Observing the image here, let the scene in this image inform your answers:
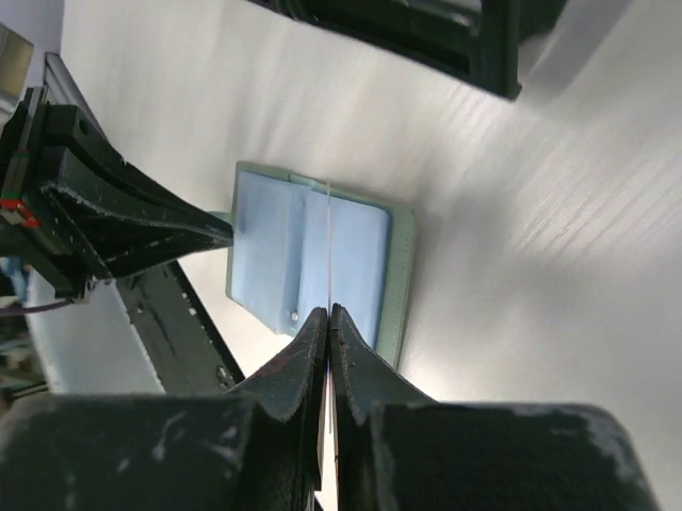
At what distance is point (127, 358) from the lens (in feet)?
1.628

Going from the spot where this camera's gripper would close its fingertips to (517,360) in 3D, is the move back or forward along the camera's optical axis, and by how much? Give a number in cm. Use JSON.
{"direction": "forward", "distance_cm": 2.8}

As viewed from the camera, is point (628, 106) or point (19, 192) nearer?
point (628, 106)

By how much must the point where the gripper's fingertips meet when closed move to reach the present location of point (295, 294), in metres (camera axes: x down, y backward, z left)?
(0.002, -0.116, 0.025)

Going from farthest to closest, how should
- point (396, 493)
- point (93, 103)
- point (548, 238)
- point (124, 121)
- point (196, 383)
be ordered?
point (93, 103) > point (124, 121) > point (196, 383) > point (548, 238) > point (396, 493)

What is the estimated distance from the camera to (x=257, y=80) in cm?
27.8

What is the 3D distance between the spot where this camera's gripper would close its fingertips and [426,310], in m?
0.073

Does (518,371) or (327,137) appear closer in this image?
(518,371)

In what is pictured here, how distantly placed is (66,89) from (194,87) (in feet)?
1.135

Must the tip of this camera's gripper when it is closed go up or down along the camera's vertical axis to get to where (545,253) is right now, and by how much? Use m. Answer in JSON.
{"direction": "up", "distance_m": 0.022}

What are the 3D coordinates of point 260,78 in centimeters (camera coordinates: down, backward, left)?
(-12.0, -27.5, 5.3)

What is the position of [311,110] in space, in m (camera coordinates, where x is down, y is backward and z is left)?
(-0.088, -0.245, 0.017)

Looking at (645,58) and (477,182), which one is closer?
(645,58)

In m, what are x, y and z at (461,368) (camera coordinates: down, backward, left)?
(0.052, -0.196, -0.057)

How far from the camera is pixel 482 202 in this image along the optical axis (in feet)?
0.592

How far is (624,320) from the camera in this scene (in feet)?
0.486

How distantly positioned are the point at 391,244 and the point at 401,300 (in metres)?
0.029

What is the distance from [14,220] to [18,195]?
0.060 ft

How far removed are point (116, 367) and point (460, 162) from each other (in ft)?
1.689

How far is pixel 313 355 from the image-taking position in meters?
0.099

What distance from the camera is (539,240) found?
6.52 inches

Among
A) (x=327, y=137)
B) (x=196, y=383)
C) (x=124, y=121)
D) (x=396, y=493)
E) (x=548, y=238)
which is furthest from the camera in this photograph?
(x=124, y=121)

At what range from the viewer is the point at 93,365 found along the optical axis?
599 mm

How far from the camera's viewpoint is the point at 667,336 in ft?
0.460

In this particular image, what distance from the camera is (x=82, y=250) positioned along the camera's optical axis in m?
0.233

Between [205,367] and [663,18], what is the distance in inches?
14.50

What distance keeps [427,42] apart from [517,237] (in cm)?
8.4
